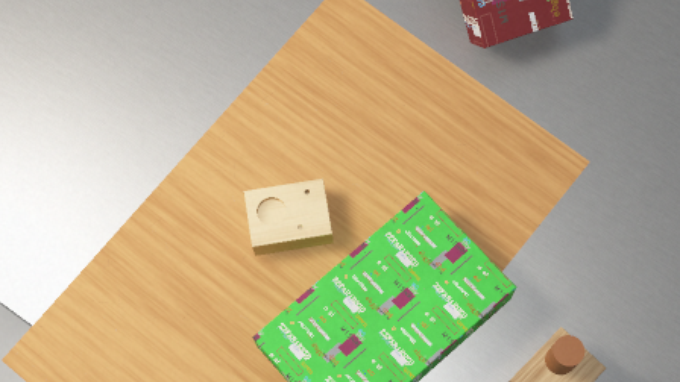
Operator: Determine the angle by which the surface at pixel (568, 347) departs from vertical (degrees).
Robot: ~90 deg
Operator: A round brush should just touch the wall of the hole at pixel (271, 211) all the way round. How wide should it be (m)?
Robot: ~0.025m
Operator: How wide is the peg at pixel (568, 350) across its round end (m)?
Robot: ~0.024m
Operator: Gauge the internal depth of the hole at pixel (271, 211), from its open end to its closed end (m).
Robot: ~0.006m
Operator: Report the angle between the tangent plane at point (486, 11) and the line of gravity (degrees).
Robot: ~56 deg
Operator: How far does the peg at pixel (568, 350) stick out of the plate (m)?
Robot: ~0.040m
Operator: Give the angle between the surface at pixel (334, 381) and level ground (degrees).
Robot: ~0 deg
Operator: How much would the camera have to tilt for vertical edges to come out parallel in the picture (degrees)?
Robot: ~71 deg
